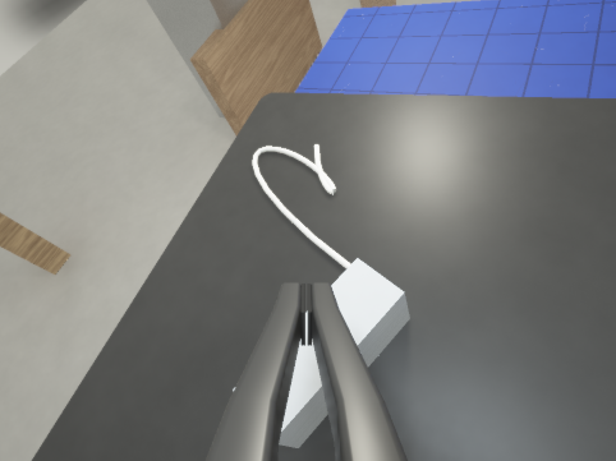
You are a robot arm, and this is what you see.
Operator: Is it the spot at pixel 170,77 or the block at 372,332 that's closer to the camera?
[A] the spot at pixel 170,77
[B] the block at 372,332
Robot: B
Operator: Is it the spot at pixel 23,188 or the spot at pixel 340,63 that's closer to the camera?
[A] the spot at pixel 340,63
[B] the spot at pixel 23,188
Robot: A
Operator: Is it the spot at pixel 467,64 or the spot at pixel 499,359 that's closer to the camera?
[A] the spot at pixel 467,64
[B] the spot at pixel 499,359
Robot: B
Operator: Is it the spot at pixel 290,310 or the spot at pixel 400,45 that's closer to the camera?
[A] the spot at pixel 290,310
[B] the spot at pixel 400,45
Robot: A
